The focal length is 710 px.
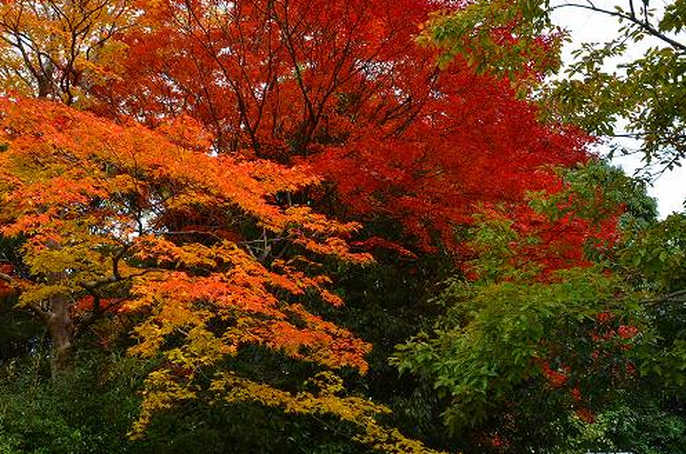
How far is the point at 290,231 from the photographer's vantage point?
25.5 feet

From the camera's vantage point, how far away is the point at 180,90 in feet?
32.6

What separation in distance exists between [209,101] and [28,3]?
2.46 meters

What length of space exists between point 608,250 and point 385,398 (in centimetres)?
362

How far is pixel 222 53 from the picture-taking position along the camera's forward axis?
9556 mm

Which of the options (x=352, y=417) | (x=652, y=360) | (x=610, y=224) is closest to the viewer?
(x=652, y=360)

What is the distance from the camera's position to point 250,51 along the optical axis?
30.8 ft

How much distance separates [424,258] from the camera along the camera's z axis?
9.41m

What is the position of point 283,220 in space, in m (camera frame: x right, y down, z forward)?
(-0.61, -0.07, 7.24)

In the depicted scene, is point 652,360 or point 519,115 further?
point 519,115

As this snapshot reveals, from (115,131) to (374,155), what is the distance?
2871 mm

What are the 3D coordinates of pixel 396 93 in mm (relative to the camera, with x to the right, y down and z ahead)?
(712, -1776, 9432)

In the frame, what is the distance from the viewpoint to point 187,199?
7.18 m

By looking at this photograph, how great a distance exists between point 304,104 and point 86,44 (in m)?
3.03

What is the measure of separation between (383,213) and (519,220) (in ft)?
6.10

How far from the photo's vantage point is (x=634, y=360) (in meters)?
6.10

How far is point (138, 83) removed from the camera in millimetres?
9839

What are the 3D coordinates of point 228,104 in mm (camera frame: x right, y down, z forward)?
(-1588, -1702, 9798)

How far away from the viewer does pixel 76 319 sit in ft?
35.3

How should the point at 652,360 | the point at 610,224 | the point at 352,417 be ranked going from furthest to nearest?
the point at 610,224 > the point at 352,417 > the point at 652,360

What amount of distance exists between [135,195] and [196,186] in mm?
1920

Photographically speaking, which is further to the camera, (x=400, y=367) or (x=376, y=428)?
(x=376, y=428)

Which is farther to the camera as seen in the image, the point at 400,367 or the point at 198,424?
the point at 198,424
